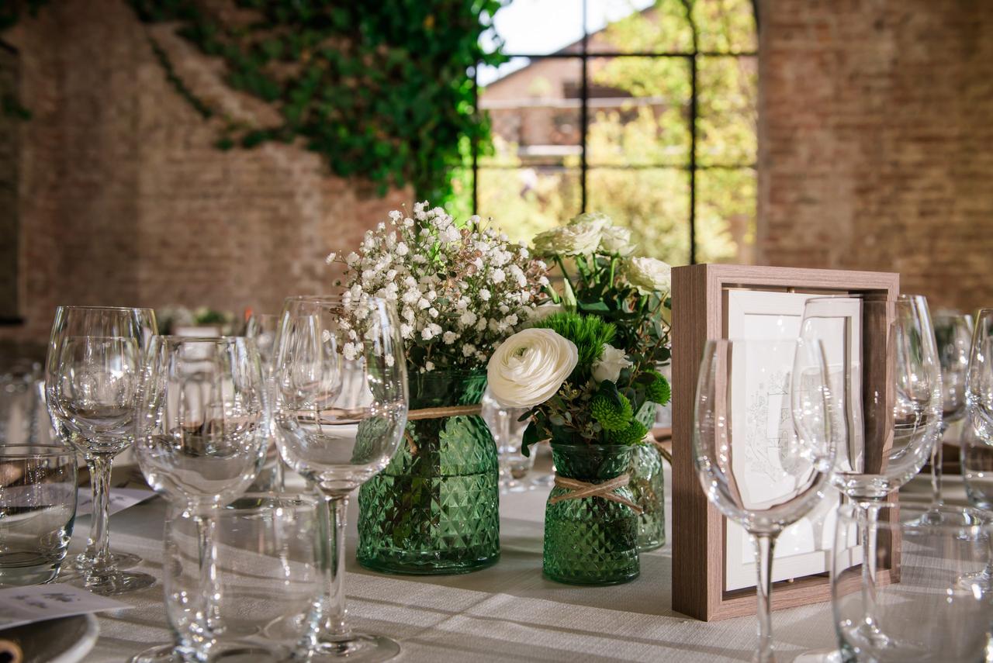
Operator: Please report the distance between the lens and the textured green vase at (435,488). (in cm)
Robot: The textured green vase at (435,488) sits about 89.8 centimeters away.
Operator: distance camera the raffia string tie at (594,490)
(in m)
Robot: Depth: 0.873 meters.
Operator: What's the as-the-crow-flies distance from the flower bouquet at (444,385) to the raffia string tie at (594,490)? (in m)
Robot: Around 0.118 meters, point to point.
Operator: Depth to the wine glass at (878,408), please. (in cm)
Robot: Estimated at 81.5 centimeters.
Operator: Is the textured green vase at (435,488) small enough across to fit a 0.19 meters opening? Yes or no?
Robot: yes
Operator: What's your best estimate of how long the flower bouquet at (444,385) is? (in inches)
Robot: Probably 9.1 inches.
